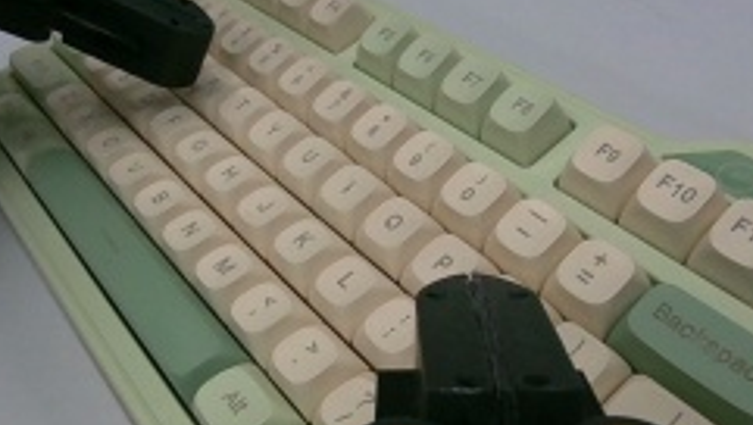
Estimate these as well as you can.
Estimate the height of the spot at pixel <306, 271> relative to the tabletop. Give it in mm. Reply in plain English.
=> Its height is 28 mm.
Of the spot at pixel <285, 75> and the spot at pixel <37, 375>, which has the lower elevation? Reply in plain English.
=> The spot at pixel <37, 375> is lower.
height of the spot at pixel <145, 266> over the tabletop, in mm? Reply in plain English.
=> It's 28 mm up.
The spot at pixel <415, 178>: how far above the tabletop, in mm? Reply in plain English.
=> It's 33 mm up.
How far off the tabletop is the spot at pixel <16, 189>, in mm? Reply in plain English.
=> It's 23 mm up.
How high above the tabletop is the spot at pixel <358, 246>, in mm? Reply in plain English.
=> Its height is 25 mm.
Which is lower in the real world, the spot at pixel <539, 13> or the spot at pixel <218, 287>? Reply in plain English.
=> The spot at pixel <539, 13> is lower.
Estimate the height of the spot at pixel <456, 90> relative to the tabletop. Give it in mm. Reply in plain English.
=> It's 37 mm up.
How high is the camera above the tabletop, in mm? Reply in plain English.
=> The camera is at 151 mm.
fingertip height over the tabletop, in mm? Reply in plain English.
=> The drop is 58 mm.
